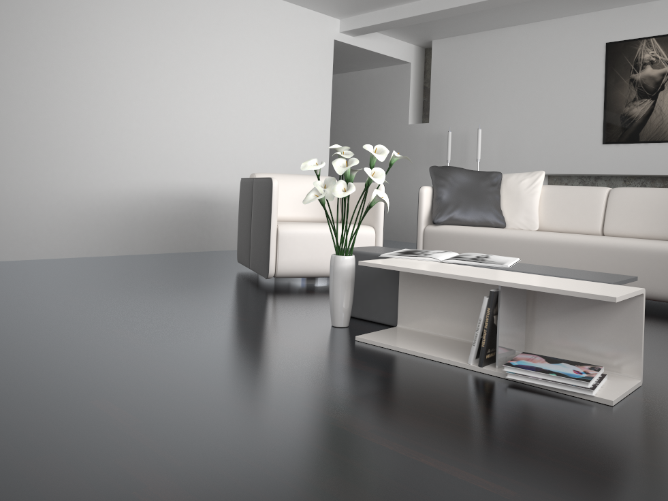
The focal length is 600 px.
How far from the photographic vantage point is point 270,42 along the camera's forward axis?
5741 mm

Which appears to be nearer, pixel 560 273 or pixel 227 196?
pixel 560 273

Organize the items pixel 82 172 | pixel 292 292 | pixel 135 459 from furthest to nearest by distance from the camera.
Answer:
pixel 82 172 → pixel 292 292 → pixel 135 459

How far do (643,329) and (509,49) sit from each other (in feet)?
17.0

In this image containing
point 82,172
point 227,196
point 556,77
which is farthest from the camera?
point 556,77

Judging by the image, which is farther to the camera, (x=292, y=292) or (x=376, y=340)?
(x=292, y=292)

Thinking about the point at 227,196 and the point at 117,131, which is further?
the point at 227,196

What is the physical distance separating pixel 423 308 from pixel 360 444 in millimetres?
1159

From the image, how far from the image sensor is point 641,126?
5566mm

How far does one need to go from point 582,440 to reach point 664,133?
4833 millimetres

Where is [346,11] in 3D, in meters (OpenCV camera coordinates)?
(0.13, -2.51, 6.07)

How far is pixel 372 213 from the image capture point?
3.88 m

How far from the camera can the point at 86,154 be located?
4.58 m

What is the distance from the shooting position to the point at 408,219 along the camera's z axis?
751cm

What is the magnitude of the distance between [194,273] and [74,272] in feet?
2.47

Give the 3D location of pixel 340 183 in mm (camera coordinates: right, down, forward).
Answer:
(27, -266, 2364)

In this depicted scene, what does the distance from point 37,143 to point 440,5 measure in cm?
373

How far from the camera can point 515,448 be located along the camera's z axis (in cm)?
148

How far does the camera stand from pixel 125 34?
4.68m

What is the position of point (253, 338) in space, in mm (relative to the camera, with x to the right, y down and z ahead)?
(-314, 341, 2397)

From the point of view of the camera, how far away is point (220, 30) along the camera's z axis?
5.31m

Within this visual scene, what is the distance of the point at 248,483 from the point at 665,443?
103cm

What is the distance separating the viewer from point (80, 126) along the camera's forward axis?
4.52m
